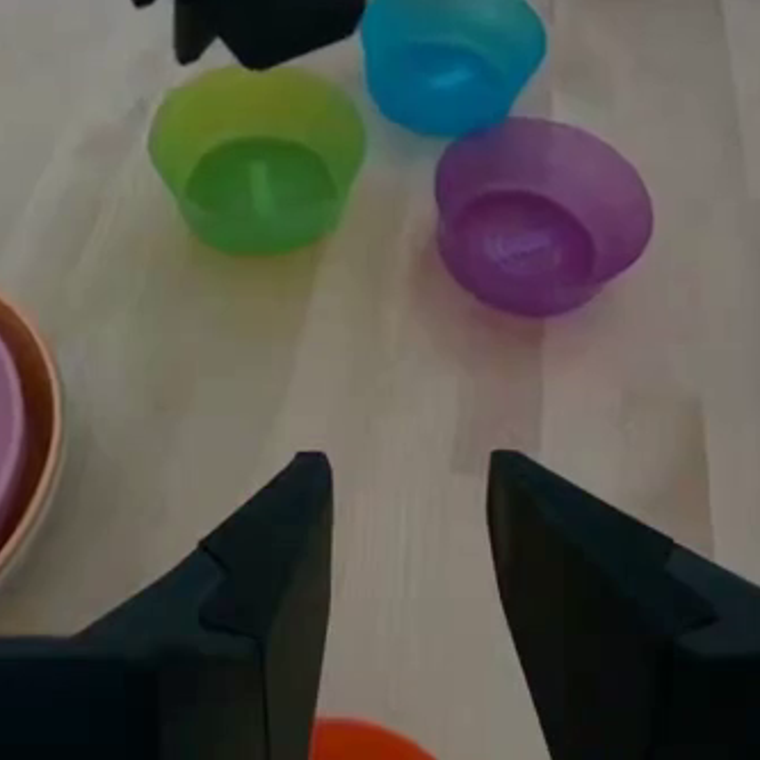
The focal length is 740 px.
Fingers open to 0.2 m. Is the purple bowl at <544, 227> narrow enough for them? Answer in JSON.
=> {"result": true}
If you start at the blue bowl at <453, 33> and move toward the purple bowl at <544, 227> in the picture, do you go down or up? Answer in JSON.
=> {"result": "down"}
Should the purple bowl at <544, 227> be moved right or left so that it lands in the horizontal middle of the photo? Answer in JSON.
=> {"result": "left"}
